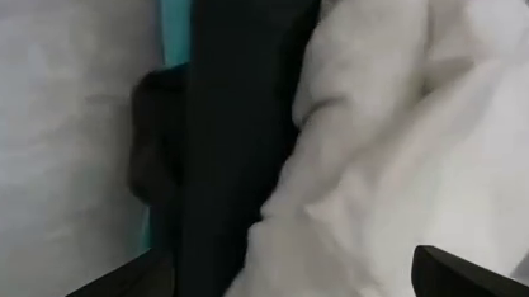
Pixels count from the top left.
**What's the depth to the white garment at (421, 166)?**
I'd say 15.9 cm.

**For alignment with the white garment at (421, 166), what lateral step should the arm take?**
Roughly 5.4 cm right.

